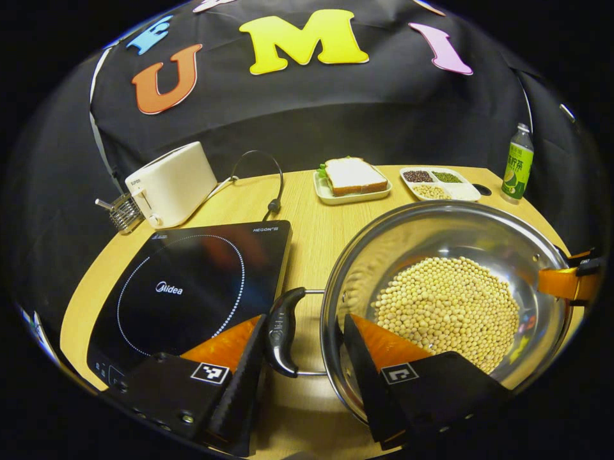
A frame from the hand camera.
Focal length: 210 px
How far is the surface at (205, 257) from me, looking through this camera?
about 9.0 inches
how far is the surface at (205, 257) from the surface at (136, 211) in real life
about 17.6 inches
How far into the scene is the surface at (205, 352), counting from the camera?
about 3.2 inches
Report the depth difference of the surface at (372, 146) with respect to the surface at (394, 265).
about 13.9 inches
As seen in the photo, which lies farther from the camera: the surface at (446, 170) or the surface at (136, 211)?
the surface at (136, 211)
